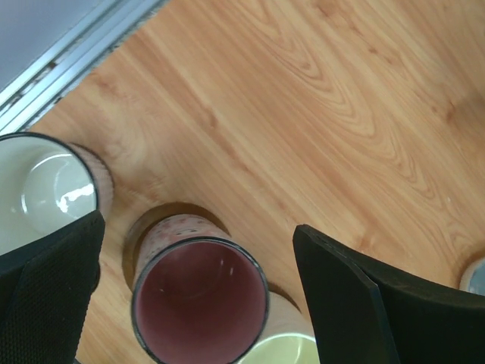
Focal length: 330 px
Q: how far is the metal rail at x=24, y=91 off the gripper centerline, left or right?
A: Maybe 18.6 centimetres to the left.
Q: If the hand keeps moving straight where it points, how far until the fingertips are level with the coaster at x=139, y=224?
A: 9.1 centimetres forward.
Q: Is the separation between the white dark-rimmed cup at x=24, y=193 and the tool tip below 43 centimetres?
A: Yep.
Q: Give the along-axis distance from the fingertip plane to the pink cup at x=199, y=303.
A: Close to 2.6 centimetres.
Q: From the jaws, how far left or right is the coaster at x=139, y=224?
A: Just about 5.9 centimetres to the left.
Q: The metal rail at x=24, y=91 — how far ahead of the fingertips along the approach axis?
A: 20.6 centimetres ahead.
